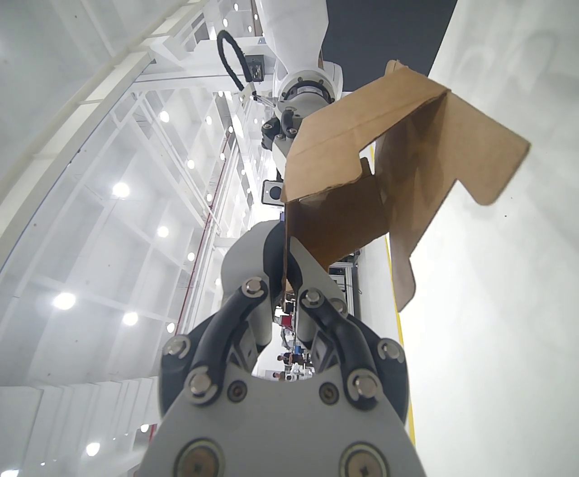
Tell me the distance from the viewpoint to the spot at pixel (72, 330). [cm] approx. 352 cm
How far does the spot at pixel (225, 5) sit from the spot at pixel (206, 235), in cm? approx. 580 cm
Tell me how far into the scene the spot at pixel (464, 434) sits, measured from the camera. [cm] approx. 28 cm
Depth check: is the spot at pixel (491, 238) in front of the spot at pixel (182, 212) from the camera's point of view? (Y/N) Y
